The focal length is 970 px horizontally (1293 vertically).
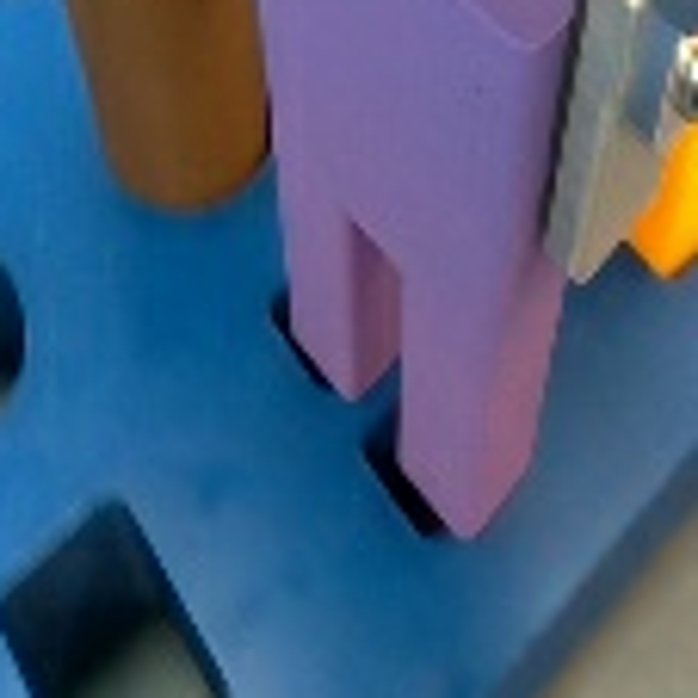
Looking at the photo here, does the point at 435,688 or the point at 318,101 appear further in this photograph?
the point at 435,688

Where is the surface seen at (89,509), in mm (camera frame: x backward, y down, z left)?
(-196, 24, 51)

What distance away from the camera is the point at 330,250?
17.6 cm

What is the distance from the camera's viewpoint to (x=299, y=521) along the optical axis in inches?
7.62

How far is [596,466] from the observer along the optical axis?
7.73 inches

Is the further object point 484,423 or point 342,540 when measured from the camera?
point 342,540

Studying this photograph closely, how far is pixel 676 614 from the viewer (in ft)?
0.77

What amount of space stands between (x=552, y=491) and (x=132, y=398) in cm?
8.8

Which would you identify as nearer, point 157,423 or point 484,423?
point 484,423

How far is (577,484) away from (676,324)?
0.126 feet

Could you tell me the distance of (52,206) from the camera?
22.7 centimetres

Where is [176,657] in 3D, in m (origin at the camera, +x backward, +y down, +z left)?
(-0.234, 0.054, 0.041)

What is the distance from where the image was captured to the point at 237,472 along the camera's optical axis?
0.651ft

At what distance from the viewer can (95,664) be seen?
0.23 m

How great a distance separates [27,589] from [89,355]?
39 mm

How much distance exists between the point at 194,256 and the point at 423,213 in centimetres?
8.9

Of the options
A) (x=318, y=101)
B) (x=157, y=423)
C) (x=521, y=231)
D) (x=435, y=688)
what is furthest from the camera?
(x=157, y=423)

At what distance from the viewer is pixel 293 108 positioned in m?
0.16

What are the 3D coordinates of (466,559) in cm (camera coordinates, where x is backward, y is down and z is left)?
(-18.9, 3.0, -2.3)

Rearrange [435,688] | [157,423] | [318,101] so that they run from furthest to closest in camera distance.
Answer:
[157,423] > [435,688] > [318,101]

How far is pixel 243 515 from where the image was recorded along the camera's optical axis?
19.4cm
